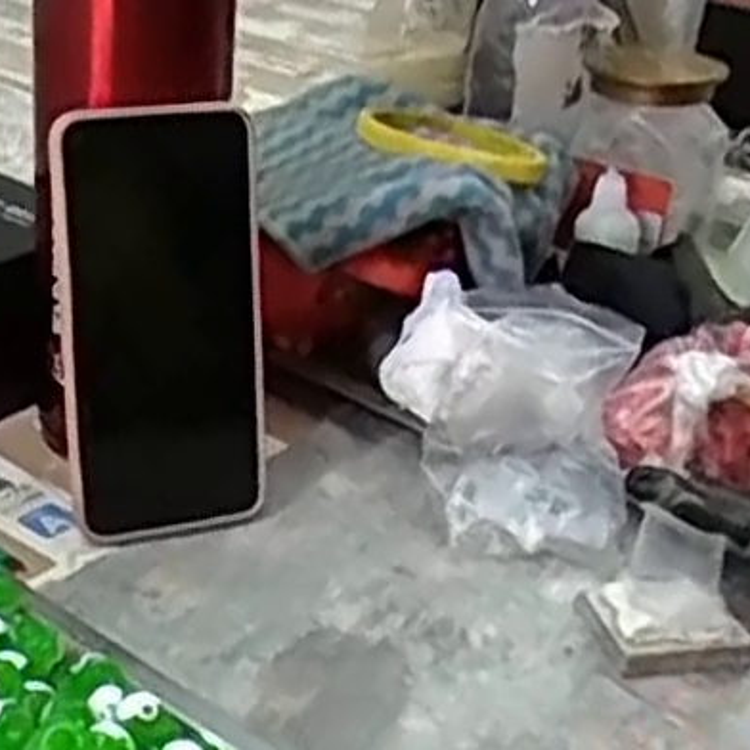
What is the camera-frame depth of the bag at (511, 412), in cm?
58.9
